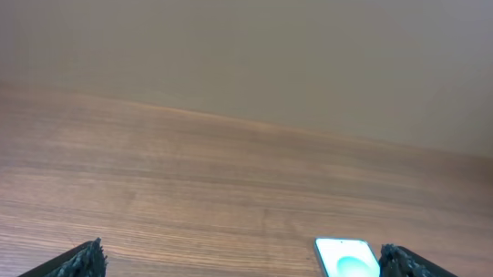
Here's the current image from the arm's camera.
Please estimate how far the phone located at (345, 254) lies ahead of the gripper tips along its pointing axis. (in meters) 0.182 m
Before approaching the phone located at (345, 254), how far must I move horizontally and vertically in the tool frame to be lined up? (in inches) 4.4 in to the right, 7.0 in down
